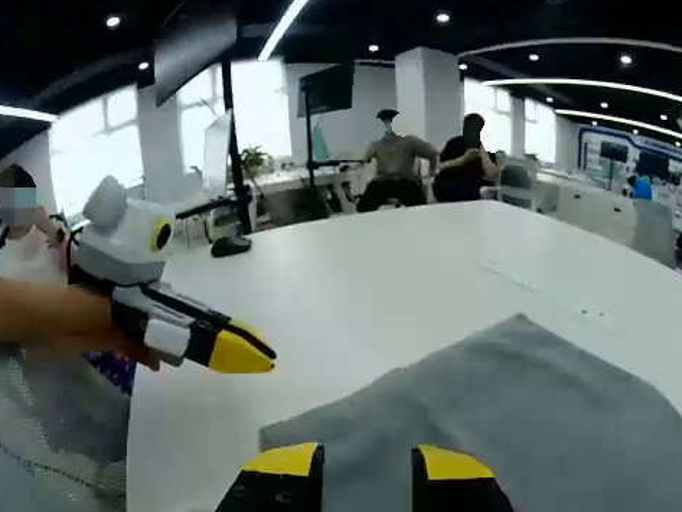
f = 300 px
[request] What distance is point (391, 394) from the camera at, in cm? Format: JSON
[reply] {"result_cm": 24.9}
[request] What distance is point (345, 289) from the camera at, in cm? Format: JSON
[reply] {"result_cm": 45.7}
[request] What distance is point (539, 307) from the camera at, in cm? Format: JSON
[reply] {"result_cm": 36.6}
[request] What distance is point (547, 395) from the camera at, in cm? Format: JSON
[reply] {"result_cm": 21.6}
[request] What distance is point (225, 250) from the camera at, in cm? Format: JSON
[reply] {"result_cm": 66.1}
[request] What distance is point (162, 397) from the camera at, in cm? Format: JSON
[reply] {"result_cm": 25.4}
